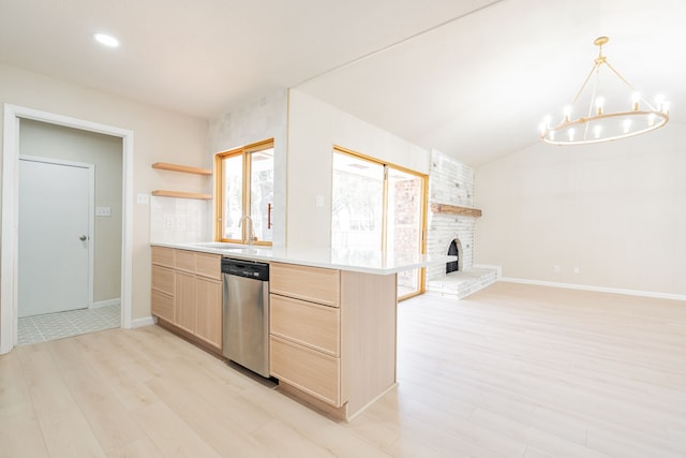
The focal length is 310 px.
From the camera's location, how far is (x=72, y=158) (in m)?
3.76

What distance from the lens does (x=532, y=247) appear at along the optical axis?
243 inches

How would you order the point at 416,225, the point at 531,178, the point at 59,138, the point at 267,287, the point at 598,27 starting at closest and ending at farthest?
1. the point at 267,287
2. the point at 598,27
3. the point at 59,138
4. the point at 416,225
5. the point at 531,178

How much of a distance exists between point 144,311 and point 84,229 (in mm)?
1551

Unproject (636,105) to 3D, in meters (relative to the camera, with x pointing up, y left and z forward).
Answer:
(1.12, -2.66, 2.79)

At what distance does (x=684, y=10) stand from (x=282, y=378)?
4483mm

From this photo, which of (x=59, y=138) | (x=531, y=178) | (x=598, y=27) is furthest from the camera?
(x=531, y=178)

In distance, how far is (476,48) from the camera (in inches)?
112

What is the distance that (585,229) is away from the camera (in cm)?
567

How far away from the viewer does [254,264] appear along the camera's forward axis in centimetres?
207

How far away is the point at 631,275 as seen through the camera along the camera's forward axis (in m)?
5.25

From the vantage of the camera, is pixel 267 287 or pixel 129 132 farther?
pixel 129 132

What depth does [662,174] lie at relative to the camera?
5066 mm

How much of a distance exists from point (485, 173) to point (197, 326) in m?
6.38

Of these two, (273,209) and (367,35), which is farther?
(273,209)

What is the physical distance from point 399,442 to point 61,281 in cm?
435

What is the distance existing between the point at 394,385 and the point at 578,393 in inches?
46.7

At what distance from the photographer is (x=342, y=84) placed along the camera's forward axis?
2973 millimetres

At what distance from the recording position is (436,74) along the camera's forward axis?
313 cm

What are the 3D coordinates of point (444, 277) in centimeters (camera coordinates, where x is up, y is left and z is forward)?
(-86, -180, 547)

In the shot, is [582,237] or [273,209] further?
[582,237]

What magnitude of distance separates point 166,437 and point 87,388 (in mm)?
904

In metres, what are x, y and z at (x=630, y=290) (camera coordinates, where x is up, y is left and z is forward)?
(-1.04, -4.91, 5.24)
